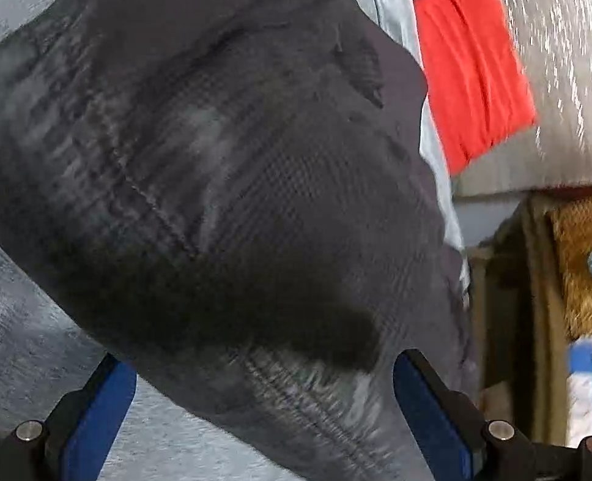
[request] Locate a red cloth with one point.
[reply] (472, 71)
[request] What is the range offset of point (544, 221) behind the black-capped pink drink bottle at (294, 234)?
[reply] I can't see the black-capped pink drink bottle here.
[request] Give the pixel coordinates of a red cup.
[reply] The camera can't see the red cup from here.
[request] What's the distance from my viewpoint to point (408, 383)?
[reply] 3.9 inches
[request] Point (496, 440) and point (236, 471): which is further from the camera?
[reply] point (236, 471)
